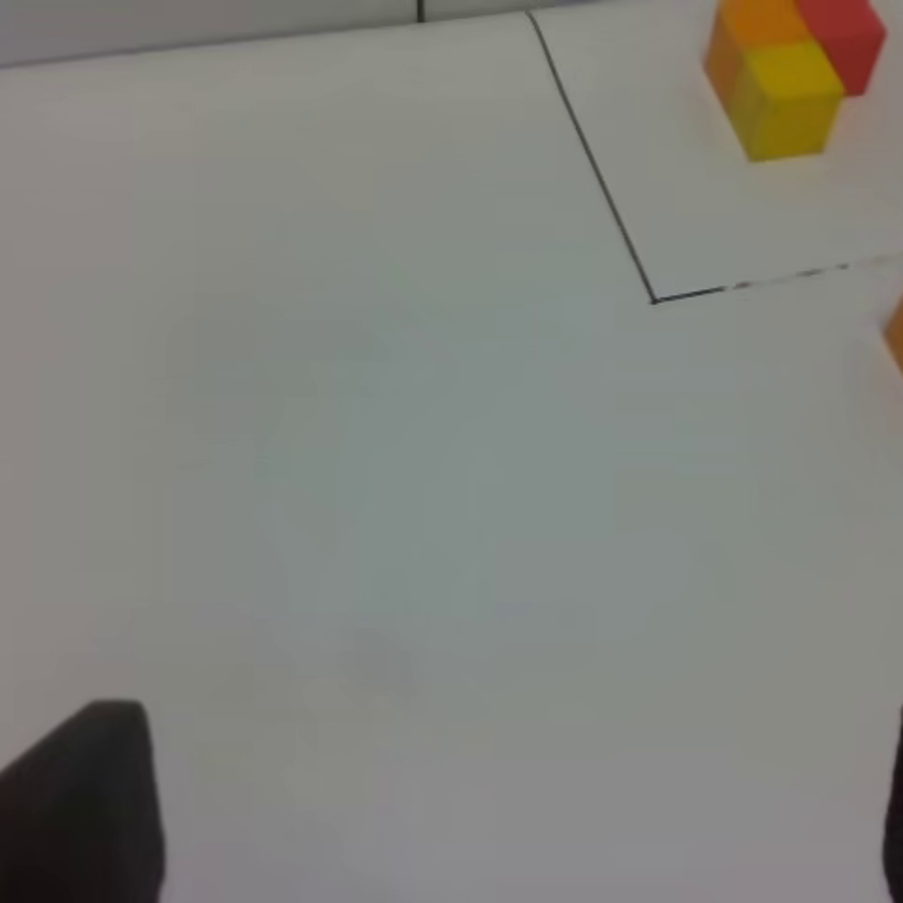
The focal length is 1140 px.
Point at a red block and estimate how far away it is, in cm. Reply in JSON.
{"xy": [847, 29], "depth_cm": 56.7}
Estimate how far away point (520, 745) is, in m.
0.405
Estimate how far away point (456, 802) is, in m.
0.395
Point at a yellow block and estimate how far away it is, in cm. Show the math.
Location: (789, 93)
Opposite edges: (728, 109), (843, 92)
Size in the image = √((843 - 728)² + (109 - 92)²) = 116 px
Actual size ≈ 5.8 cm
Depth = focal length × actual size / size in the image = 1140 × 5.8 / 116 = 57.0 cm
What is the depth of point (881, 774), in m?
0.398
